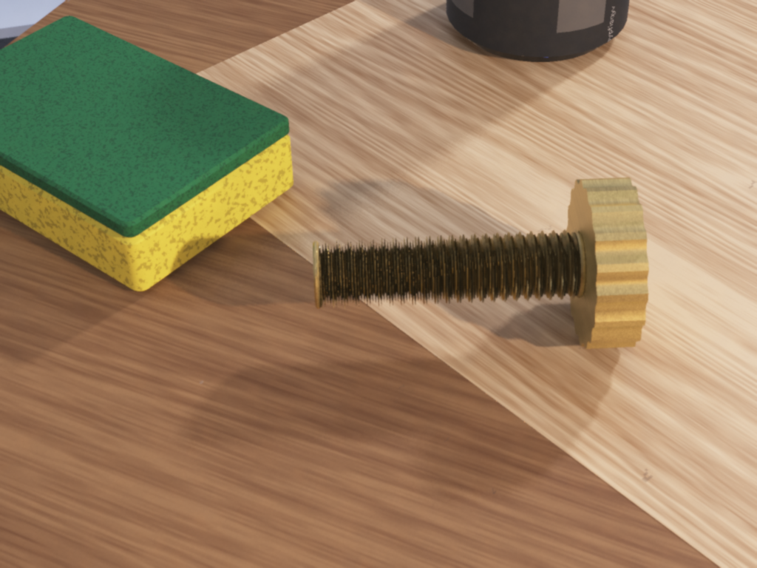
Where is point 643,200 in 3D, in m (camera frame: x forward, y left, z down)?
(0.420, -0.087, -0.028)

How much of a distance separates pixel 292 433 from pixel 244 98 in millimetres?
126

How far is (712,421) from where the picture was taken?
0.347 metres

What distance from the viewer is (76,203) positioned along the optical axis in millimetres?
382

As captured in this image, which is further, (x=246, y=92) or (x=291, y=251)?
(x=246, y=92)

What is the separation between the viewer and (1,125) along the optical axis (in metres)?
0.410

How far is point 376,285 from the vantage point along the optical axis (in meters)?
0.354

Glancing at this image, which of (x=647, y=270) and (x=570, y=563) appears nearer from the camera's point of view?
(x=570, y=563)

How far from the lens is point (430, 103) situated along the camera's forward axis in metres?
0.465

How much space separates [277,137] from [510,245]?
0.310 ft

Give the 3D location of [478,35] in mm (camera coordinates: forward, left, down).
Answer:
(482, -38, -93)

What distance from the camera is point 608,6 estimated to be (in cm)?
47.2

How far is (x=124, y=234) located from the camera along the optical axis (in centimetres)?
37.4

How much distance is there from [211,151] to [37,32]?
10.1 centimetres

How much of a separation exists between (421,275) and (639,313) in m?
0.060

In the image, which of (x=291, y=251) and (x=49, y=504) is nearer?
(x=49, y=504)

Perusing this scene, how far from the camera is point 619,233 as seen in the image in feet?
1.108
